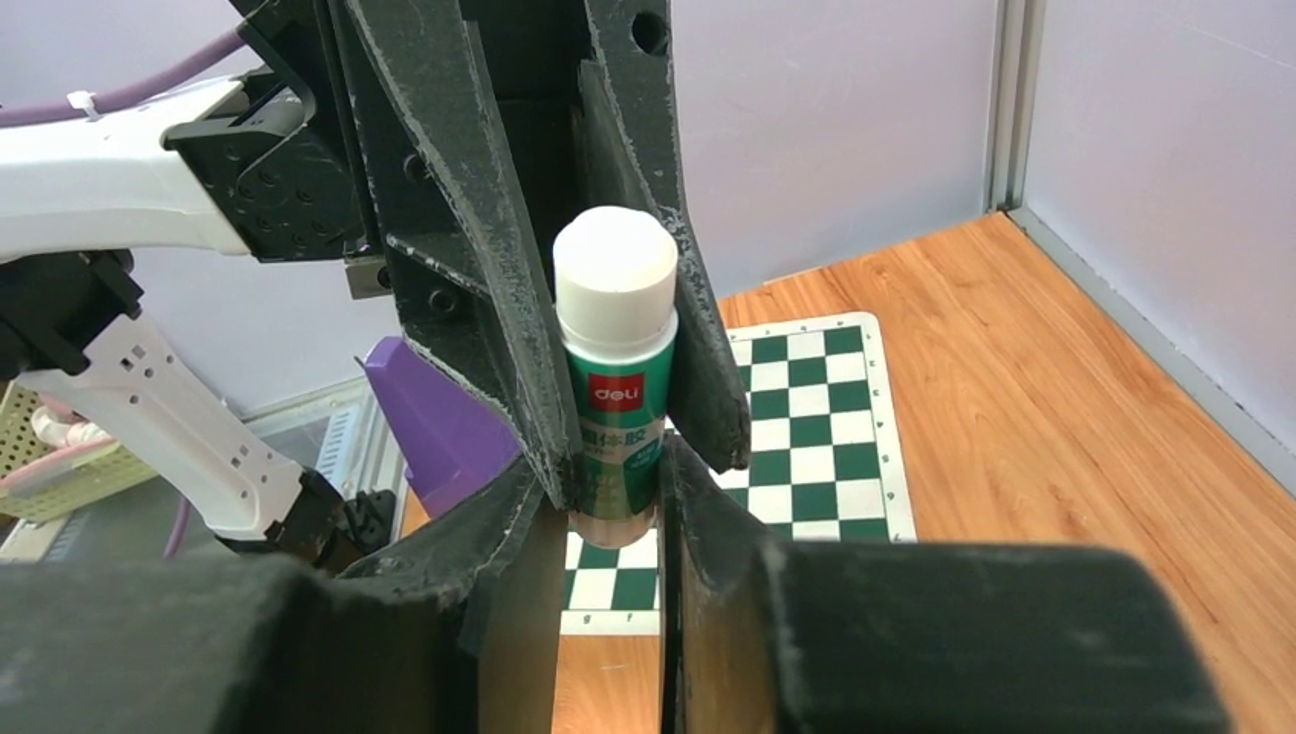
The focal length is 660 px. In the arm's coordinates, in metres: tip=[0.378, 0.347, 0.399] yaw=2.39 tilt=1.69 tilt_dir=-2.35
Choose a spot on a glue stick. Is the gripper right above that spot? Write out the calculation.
Glue stick: at (613, 248)
Going straight down, the gripper lands at: (615, 442)
Error right in the picture: about 0.018 m
Error up in the picture: about -0.021 m (as if seen from straight overhead; perspective puts the point's pixel above the landing spot)
Picture right, in the arm's axes = (cos(yaw), sin(yaw)) = (cos(2.39), sin(2.39)) = (-0.731, 0.683)
Picture up, in the arm's axes = (-sin(yaw), cos(yaw)) = (-0.683, -0.731)
Move = error right * picture right + error up * picture up = 0.018 * (-0.731, 0.683) + (-0.021) * (-0.683, -0.731) = (0.001, 0.028) m
New position = tip + move = (0.378, 0.347) + (0.001, 0.028) = (0.379, 0.375) m
Length of the move = sqrt(0.001^2 + 0.028^2) = 0.028 m
Lined up (within 0.02 m)? 0.028 >= 0.02, so no
